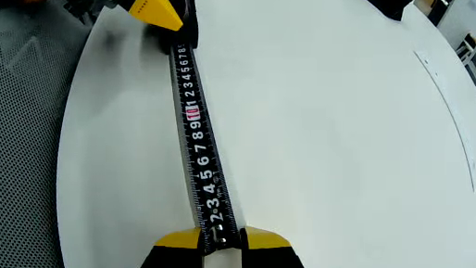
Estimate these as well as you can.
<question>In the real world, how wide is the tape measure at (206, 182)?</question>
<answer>About 2.4 centimeters across.</answer>
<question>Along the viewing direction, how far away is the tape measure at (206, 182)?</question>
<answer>I'd estimate 12.6 centimeters.</answer>
